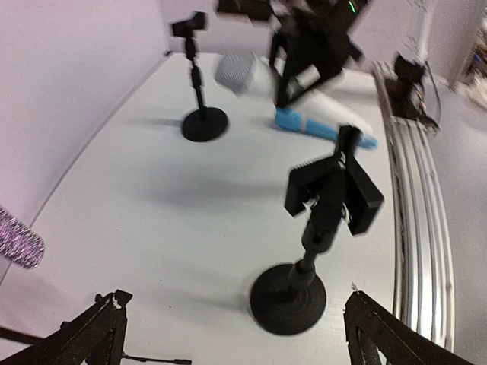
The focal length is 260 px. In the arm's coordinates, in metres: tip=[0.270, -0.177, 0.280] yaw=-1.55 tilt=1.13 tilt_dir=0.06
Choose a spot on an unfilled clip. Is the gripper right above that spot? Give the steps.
Unfilled clip: at (332, 189)
Spot straight below the gripper: (254, 343)
Error right in the picture ~ 0.050 m
Error up in the picture ~ 0.057 m
Picture right, in the arm's axes = (cos(yaw), sin(yaw)) = (cos(-1.55), sin(-1.55)) = (0.021, -1.000)
Picture up, in the arm's axes = (-sin(yaw), cos(yaw)) = (1.000, 0.021)
Move = error right * picture right + error up * picture up = 0.050 * (0.021, -1.000) + 0.057 * (1.000, 0.021) = (0.058, -0.049) m
Goal = tip + move = (0.270, -0.177) + (0.058, -0.049) = (0.328, -0.226) m
Distance to move = sqrt(0.058**2 + (-0.049)**2) = 0.076 m
Lined up (within 0.02 m)? 0.076 >= 0.02, so no
